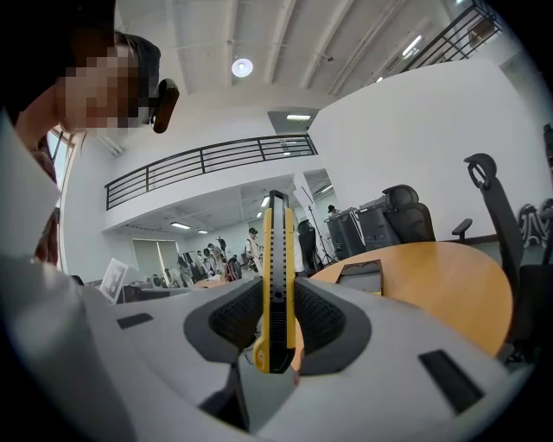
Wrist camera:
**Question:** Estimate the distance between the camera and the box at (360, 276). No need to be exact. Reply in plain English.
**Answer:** Estimated at 0.5 m.

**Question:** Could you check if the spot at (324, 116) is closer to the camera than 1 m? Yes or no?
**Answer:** No

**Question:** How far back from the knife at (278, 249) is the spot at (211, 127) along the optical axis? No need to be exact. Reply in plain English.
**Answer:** by 3.0 m

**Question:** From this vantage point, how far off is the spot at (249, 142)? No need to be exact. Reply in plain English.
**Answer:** Estimated at 3.3 m.

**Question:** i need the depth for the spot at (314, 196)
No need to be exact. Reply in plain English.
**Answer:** 6.2 m, roughly.

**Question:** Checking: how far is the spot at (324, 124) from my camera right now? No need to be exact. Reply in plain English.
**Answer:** Its depth is about 2.9 m.

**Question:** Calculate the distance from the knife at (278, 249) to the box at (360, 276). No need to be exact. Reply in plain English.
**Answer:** ~0.6 m

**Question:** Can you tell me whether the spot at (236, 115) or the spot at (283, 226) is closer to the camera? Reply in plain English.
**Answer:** The spot at (283, 226) is nearer the lens.

